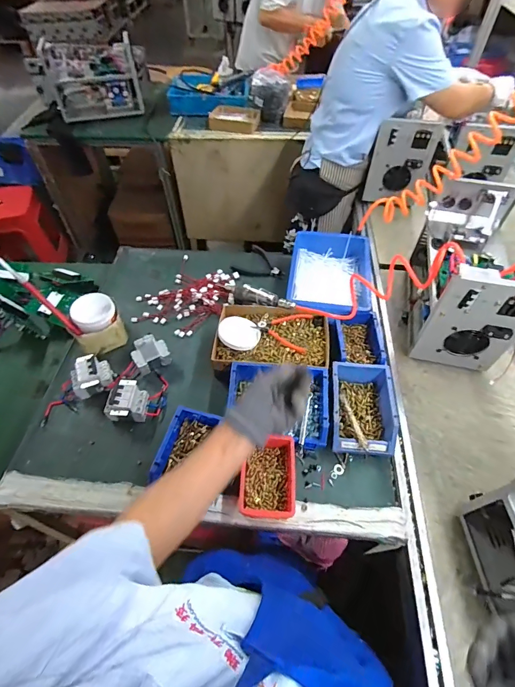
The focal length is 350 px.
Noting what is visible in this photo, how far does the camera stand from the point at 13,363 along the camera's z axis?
0.934 m

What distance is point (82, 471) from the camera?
0.701 metres

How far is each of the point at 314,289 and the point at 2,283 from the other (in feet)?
3.001

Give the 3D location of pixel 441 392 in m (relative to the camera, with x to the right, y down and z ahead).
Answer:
(0.431, 0.116, 0.828)

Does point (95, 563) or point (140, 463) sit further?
point (140, 463)

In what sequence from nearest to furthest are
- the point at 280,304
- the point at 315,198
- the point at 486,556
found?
the point at 486,556 < the point at 280,304 < the point at 315,198

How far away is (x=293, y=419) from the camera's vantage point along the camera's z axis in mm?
506

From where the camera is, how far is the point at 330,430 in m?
0.697

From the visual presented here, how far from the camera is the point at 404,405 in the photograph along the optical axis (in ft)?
2.693

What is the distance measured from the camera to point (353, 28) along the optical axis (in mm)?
1058

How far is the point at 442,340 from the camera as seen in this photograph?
79.4 cm

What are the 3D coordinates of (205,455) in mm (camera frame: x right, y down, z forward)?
(-65, 142, 449)

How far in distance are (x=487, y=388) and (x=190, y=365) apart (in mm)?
703

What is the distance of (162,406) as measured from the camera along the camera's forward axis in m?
0.784

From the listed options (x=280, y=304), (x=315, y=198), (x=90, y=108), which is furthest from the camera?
(x=90, y=108)

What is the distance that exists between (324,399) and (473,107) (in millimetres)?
1044

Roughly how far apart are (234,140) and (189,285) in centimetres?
97.7

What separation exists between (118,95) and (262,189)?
2.562ft

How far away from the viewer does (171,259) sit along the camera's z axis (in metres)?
1.105

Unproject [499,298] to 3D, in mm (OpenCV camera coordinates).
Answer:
(461, -85, 674)

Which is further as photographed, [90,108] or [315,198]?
[90,108]

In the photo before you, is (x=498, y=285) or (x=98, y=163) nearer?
(x=498, y=285)

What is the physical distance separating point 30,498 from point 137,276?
0.578m
